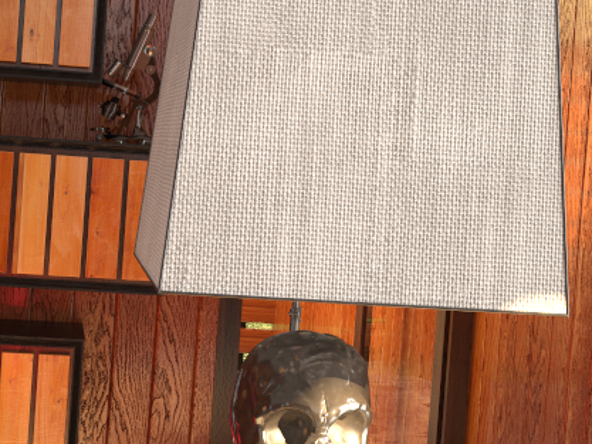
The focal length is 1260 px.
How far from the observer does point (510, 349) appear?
3435 millimetres

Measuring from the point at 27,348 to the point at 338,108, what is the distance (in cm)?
242

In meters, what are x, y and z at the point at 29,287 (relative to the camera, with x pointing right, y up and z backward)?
(-0.69, -0.17, -3.21)

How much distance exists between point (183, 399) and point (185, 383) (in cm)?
4

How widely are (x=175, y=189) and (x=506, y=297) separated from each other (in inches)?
10.4

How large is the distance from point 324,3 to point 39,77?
234 cm

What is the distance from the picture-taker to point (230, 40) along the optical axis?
3.08 feet

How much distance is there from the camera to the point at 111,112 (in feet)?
10.8

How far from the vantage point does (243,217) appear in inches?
37.0

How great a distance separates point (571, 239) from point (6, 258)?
1400 millimetres

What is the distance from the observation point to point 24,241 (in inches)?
125

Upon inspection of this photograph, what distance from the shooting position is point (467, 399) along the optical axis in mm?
3748

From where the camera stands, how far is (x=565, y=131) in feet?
10.3

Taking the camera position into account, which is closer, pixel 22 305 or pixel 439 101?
pixel 439 101

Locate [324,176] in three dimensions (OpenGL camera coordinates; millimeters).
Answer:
(21, 34, -951)

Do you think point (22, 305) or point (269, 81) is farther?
point (22, 305)

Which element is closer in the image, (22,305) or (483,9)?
(483,9)

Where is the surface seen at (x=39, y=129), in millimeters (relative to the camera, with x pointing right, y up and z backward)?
(-720, 259, -3481)

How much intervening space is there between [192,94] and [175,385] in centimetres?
274

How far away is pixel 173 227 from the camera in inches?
36.6

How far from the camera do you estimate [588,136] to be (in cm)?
302
